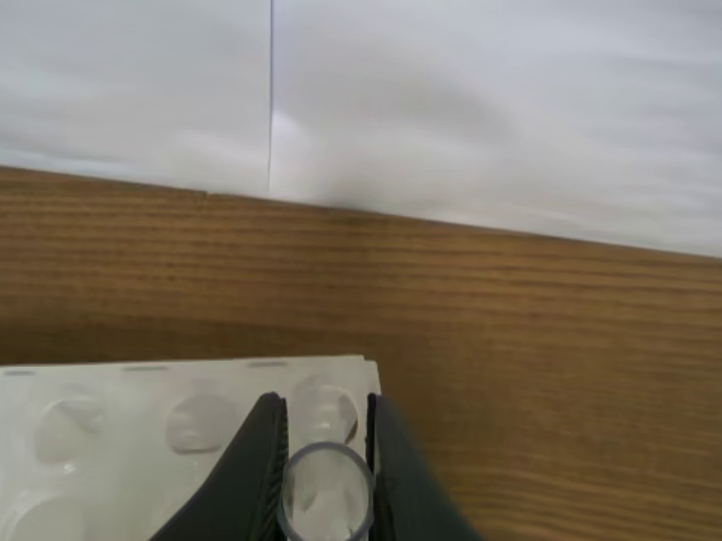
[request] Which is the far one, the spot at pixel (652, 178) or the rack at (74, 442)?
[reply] the spot at pixel (652, 178)
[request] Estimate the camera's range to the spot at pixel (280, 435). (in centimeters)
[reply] 9.1 cm
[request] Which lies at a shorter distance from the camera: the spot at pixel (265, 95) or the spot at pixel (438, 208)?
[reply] the spot at pixel (265, 95)
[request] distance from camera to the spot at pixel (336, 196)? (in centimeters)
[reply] 27.6 cm
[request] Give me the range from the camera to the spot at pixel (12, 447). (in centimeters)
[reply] 10.3 cm
